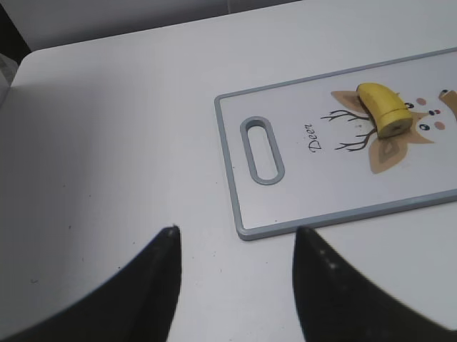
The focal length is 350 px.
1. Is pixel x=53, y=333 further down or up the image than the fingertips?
In the image, pixel x=53, y=333 appears further down.
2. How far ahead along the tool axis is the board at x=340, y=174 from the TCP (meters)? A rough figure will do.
0.25 m in the pointing direction.
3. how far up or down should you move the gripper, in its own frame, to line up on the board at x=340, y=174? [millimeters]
The up/down offset of the board at x=340, y=174 from the tool axis, in the gripper's own frame, is 80 mm down.
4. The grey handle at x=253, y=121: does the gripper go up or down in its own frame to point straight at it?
In the gripper frame, the vertical direction toward the grey handle at x=253, y=121 is down.
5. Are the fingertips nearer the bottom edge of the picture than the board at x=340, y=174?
Yes.
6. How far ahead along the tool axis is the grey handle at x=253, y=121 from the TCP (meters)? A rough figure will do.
0.34 m in the pointing direction.
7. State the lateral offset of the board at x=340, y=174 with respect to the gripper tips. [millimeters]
117 mm to the right to line up with the board at x=340, y=174.
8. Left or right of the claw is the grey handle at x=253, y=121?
Looks like right.
